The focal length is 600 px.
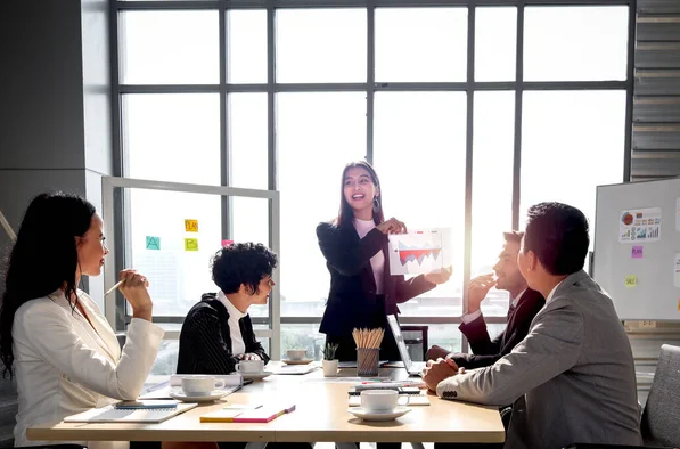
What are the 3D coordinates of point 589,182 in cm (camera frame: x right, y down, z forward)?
(194, -32, 470)

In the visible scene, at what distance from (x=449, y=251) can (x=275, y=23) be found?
2625 mm

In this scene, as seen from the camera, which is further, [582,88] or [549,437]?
[582,88]

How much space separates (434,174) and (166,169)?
84.4 inches

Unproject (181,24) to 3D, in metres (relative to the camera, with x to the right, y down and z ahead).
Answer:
(-1.27, -1.61, 4.84)

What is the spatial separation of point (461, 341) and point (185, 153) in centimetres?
266

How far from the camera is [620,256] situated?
4.13 metres

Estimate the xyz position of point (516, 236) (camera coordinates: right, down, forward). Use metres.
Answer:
(0.74, 0.05, 2.54)

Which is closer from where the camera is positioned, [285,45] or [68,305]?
[68,305]

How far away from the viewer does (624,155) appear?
465 centimetres

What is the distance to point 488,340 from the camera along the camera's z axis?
2781mm

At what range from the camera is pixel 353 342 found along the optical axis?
2883mm

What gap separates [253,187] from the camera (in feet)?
15.8

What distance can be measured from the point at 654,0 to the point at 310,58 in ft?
8.68

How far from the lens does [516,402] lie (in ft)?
6.51

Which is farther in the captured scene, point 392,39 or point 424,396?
point 392,39

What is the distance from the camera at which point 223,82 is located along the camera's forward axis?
4.76m

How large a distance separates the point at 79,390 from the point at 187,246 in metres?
2.70

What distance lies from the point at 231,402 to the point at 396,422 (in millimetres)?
537

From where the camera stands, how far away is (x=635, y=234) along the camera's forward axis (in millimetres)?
4053

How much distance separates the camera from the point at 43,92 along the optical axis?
444 cm
